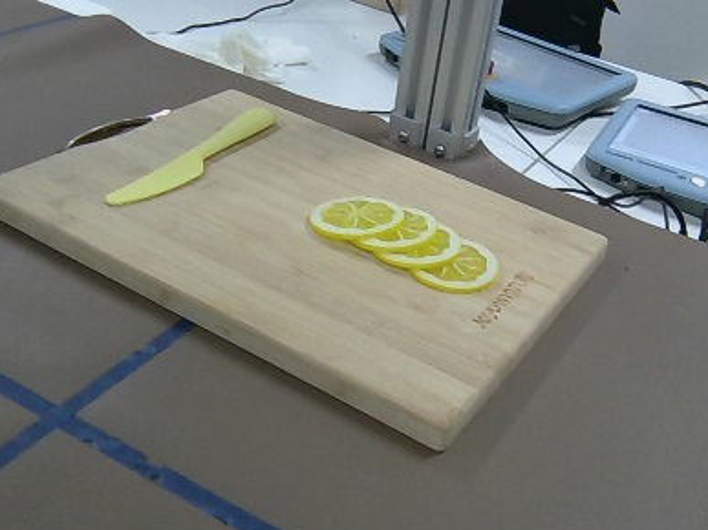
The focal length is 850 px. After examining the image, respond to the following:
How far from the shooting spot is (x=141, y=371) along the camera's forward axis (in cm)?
43.1

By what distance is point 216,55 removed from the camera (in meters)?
1.05

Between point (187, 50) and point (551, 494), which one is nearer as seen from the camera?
point (551, 494)

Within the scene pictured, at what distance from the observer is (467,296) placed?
487 millimetres

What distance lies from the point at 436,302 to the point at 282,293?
86 mm

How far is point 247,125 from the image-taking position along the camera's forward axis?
63.5cm

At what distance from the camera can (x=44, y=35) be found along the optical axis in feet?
2.63

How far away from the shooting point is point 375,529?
0.36 meters

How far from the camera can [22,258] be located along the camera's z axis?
50.3 centimetres

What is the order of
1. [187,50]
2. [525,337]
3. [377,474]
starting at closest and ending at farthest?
[377,474] → [525,337] → [187,50]

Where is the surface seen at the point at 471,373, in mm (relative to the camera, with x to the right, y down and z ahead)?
(60, 56, 429)

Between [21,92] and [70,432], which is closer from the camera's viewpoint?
[70,432]

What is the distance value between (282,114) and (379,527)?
0.39m

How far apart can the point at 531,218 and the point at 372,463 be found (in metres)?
0.25

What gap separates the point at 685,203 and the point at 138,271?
60.4cm

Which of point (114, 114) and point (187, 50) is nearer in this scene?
point (114, 114)

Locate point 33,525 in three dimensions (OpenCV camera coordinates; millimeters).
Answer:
(-129, 105, 347)

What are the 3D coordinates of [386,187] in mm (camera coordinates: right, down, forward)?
(23, -54, 589)

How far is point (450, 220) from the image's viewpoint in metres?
0.56

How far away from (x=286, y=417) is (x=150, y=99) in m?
0.39

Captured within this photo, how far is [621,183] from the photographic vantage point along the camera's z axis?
897 millimetres

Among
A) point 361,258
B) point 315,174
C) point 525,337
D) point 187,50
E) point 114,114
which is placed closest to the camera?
point 525,337

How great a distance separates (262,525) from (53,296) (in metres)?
0.20
